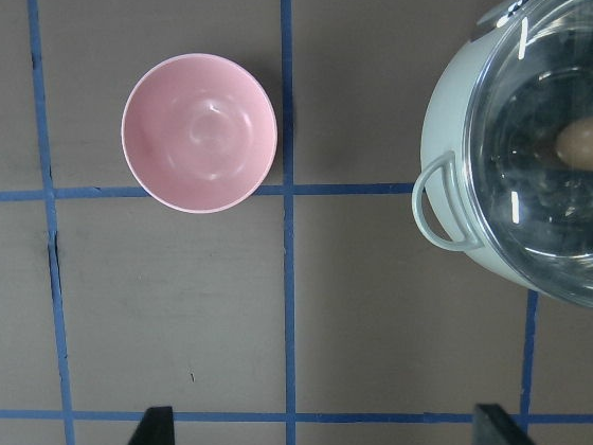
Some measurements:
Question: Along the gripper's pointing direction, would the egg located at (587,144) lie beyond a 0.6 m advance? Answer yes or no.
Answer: no

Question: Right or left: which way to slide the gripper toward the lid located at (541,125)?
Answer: My answer: right.

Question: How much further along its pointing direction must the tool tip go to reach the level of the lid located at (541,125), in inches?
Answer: 10.5 in along the approach axis.

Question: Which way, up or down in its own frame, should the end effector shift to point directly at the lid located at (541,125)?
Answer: Go up.

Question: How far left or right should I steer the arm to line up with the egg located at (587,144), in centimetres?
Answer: 23.0 cm right, roughly.

